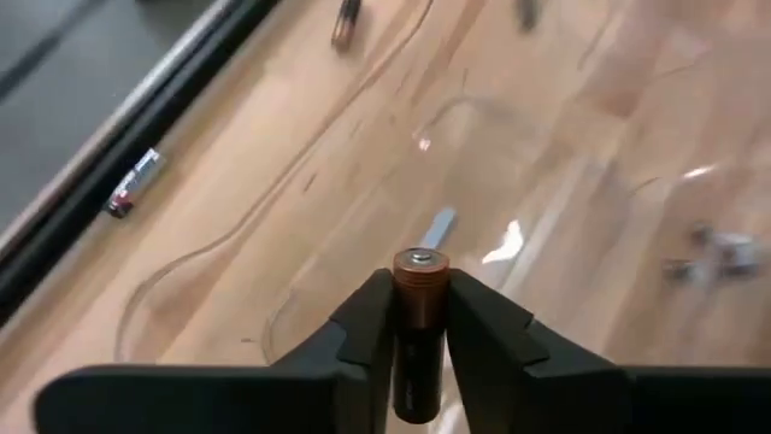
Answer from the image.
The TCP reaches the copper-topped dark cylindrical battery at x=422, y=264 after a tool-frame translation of 0.1 inches left, 0.5 inches up and 0.5 inches back.
